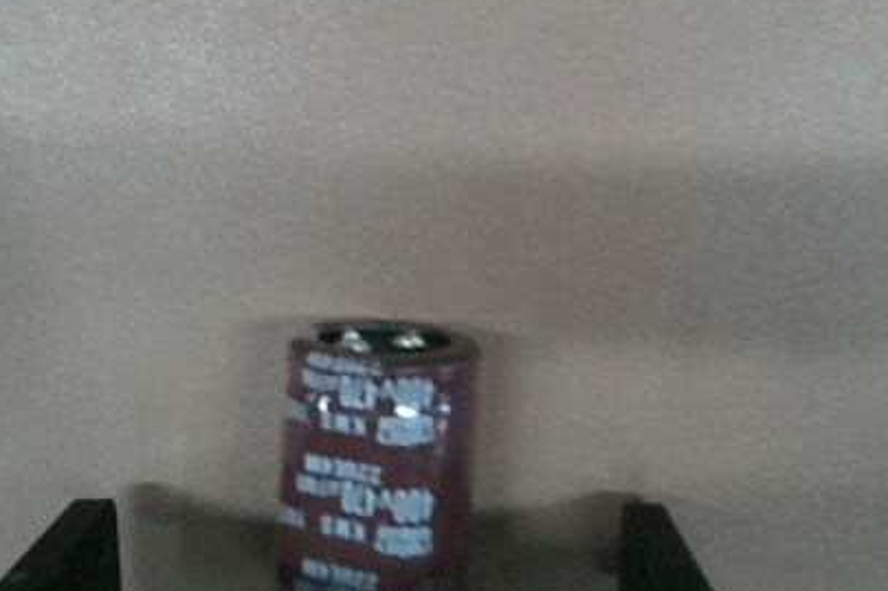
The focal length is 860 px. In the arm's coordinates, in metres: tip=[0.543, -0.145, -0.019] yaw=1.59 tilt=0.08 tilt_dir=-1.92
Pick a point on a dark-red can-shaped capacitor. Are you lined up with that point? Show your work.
Dark-red can-shaped capacitor: pixel (372, 506)
Where the gripper would land: (368, 548)
Offset right in the image ~ 0.006 m
Offset up in the image ~ 0.025 m
Image right, in the arm's axes = (cos(yaw), sin(yaw)) = (cos(1.59), sin(1.59)) = (-0.019, 1.000)
Image up, in the arm's axes = (-sin(yaw), cos(yaw)) = (-1.000, -0.019)
Move = offset right * image right + offset up * image up = 0.006 * (-0.019, 1.000) + 0.025 * (-1.000, -0.019) = (-0.025, 0.006) m
Target = tip + move = (0.543, -0.145) + (-0.025, 0.006) = (0.518, -0.139) m
Length of the move = sqrt((-0.025)**2 + 0.006**2) = 0.026 m
Lined up (within 0.02 m)? 0.026 >= 0.02, so no
